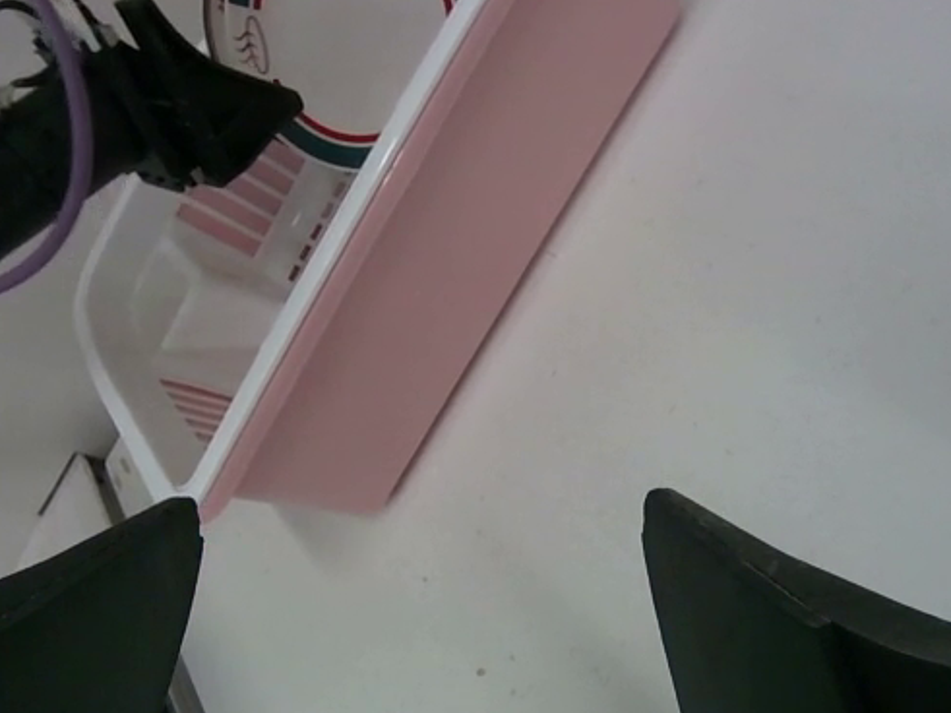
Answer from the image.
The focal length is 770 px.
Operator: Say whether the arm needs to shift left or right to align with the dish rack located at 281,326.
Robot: left
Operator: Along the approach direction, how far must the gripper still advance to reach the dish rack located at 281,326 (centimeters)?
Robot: 19.4 centimeters
